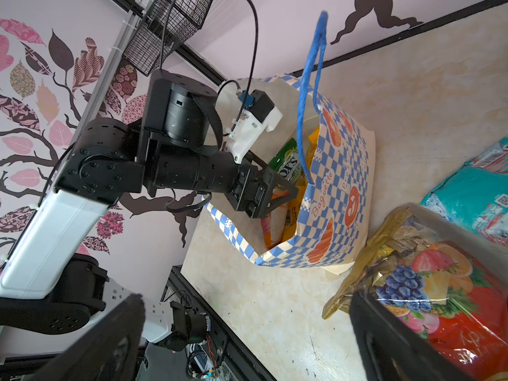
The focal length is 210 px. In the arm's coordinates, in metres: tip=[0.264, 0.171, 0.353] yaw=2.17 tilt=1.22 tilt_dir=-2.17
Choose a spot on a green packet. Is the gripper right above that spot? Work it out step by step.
Green packet: at (285, 164)
Where the gripper would land: (422, 330)
Offset right in the picture ≈ -0.147 m
Offset up in the picture ≈ 0.318 m
Picture right, in the arm's axes = (cos(yaw), sin(yaw)) = (cos(2.17), sin(2.17)) = (-0.564, 0.826)
Picture up, in the arm's axes = (-sin(yaw), cos(yaw)) = (-0.826, -0.564)
Move = offset right × picture right + offset up × picture up = -0.147 × (-0.564, 0.826) + 0.318 × (-0.826, -0.564) = (-0.180, -0.301) m
Target = tip + move = (0.264, 0.171) + (-0.180, -0.301) = (0.084, -0.130) m
Distance to move = √((-0.180)² + (-0.301)²) = 0.351 m
Lined up (within 0.02 m)? 0.351 ≥ 0.02, so no
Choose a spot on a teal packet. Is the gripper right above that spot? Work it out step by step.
Teal packet: at (499, 196)
Where the gripper would land: (422, 330)
Offset right in the picture ≈ 0.135 m
Offset up in the picture ≈ 0.123 m
Picture right, in the arm's axes = (cos(yaw), sin(yaw)) = (cos(2.17), sin(2.17)) = (-0.564, 0.826)
Picture up, in the arm's axes = (-sin(yaw), cos(yaw)) = (-0.826, -0.564)
Move = offset right × picture right + offset up × picture up = 0.135 × (-0.564, 0.826) + 0.123 × (-0.826, -0.564) = (-0.178, 0.042) m
Target = tip + move = (0.264, 0.171) + (-0.178, 0.042) = (0.086, 0.213) m
Distance to move = √((-0.178)² + 0.042²) = 0.183 m
Lined up (within 0.02 m)? 0.183 ≥ 0.02, so no
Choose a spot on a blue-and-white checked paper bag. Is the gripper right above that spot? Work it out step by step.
Blue-and-white checked paper bag: at (334, 210)
Where the gripper would land: (422, 330)
Offset right in the picture ≈ -0.013 m
Offset up in the picture ≈ 0.110 m
Picture right, in the arm's axes = (cos(yaw), sin(yaw)) = (cos(2.17), sin(2.17)) = (-0.564, 0.826)
Picture up, in the arm's axes = (-sin(yaw), cos(yaw)) = (-0.826, -0.564)
Move = offset right × picture right + offset up × picture up = -0.013 × (-0.564, 0.826) + 0.110 × (-0.826, -0.564) = (-0.084, -0.073) m
Target = tip + move = (0.264, 0.171) + (-0.084, -0.073) = (0.180, 0.098) m
Distance to move = √((-0.084)² + (-0.073)²) = 0.111 m
Lined up (within 0.02 m)? 0.111 ≥ 0.02, so no
